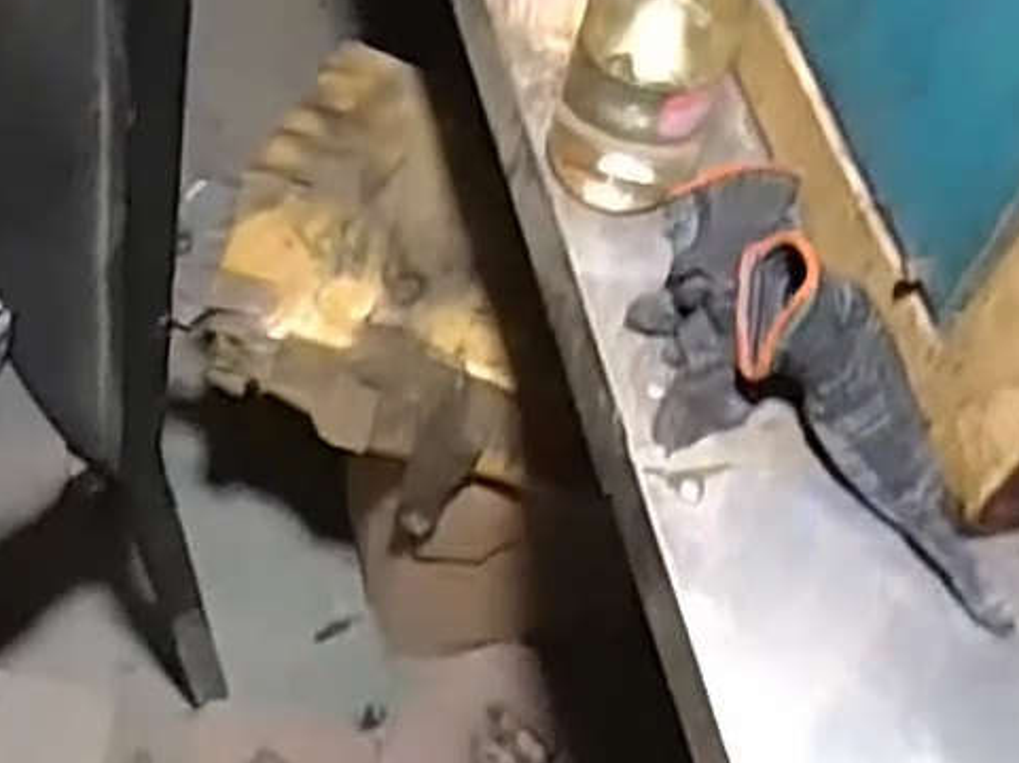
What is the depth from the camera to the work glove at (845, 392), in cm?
61.8
